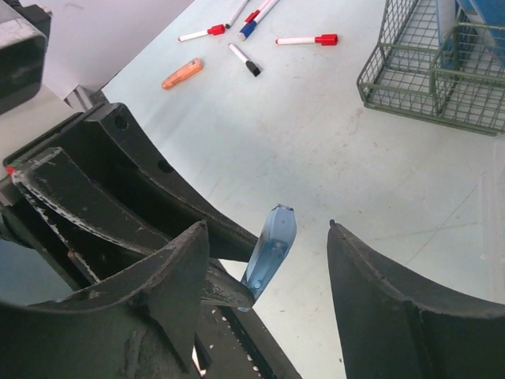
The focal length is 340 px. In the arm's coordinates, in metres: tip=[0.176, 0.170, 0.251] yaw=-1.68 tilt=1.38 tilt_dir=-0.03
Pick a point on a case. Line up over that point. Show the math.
Case: at (271, 245)
Where the gripper would land: (268, 229)
Offset right in the picture ≈ 0.001 m
Offset up in the picture ≈ -0.007 m
Picture right, in the arm's axes = (cos(yaw), sin(yaw)) = (cos(-1.68), sin(-1.68)) = (-0.109, -0.994)
Picture up, in the arm's axes = (-sin(yaw), cos(yaw)) = (0.994, -0.109)
Move = offset right × picture right + offset up × picture up = 0.001 × (-0.109, -0.994) + (-0.007) × (0.994, -0.109) = (-0.007, 0.000) m
Goal = tip + move = (0.176, 0.170) + (-0.007, 0.000) = (0.169, 0.170) m
Distance to move = √((-0.007)² + 0.000²) = 0.007 m
Already lined up (within 0.02 m)? 0.007 < 0.02, so yes
